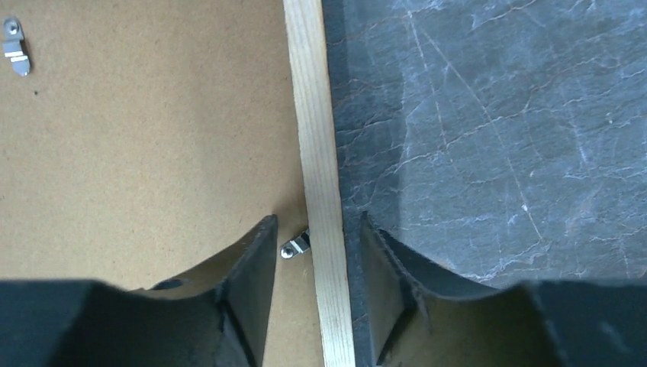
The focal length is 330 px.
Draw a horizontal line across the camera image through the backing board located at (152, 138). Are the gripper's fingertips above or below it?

Below.

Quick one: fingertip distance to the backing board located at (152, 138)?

8.6 centimetres.

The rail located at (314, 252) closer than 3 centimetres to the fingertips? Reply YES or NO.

YES.

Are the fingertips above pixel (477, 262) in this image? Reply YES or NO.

YES.

